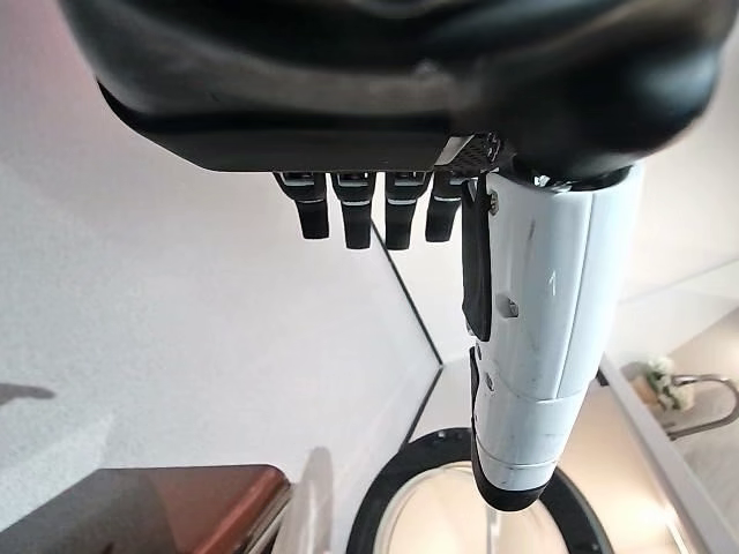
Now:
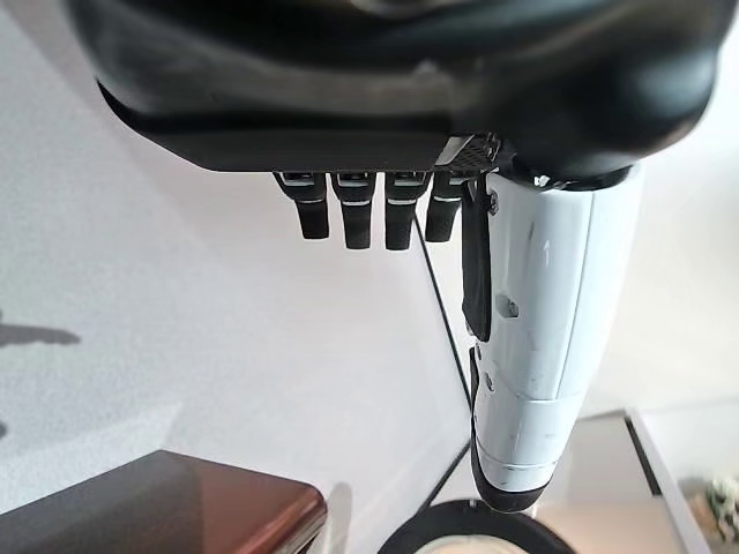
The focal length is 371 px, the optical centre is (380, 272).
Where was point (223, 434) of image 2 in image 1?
[173, 434]
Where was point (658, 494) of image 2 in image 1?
[606, 385]
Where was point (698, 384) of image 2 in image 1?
[626, 279]
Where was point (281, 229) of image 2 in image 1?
[190, 203]
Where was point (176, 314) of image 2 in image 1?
[80, 320]
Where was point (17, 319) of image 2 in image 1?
out of view
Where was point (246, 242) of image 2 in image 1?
[151, 224]
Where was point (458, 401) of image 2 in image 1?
[418, 342]
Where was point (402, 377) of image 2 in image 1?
[359, 332]
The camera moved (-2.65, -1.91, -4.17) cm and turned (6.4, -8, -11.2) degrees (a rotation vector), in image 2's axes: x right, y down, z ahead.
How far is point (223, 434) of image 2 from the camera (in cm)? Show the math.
In image 1: (173, 434)
Lens distortion: small
With the camera's turn undone = (173, 434) rotated by (-6.4, 8, 11.2) degrees = (198, 434)
Shift in x = 198 − 223 = -25 px
Pixels from centre = 198 − 380 = -182 px
Depth = (focal length × move right − pixels from centre × move ahead) / shift = (371 × (-2.65) − (-182) × (-4.17)) / (-25) = (-983.15 − 758.94) / (-25) = -1742.09 / (-25) = 69.7 cm
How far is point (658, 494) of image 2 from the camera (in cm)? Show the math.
In image 1: (606, 385)
Lens distortion: small
With the camera's turn undone = (606, 385) rotated by (-6.4, 8, 11.2) degrees = (662, 501)
Shift in y = 501 − 494 = 7 px, too small to triangulate
Estimated depth ≈ 77.7 cm
